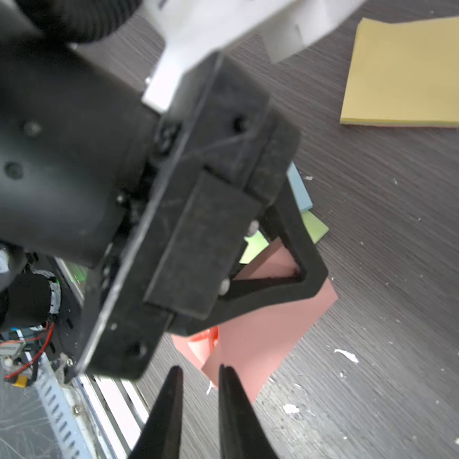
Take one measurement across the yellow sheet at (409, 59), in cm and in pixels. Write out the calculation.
Real size ≈ 7.5 cm
Opposite edges: (406, 125), (412, 22)
Apparent size = sqrt((412 - 406)^2 + (125 - 22)^2) = 103 px
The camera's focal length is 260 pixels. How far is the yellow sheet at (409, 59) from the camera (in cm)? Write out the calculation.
Depth = focal length * real size / apparent size = 260 * 7.5 / 103 = 18.9 cm
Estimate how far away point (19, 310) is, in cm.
29.1
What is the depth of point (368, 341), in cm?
18.7
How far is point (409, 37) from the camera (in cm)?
19.2
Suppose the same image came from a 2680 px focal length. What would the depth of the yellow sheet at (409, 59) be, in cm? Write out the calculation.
Depth = focal length * real size / apparent size = 2680 * 7.5 / 103 = 195.1 cm
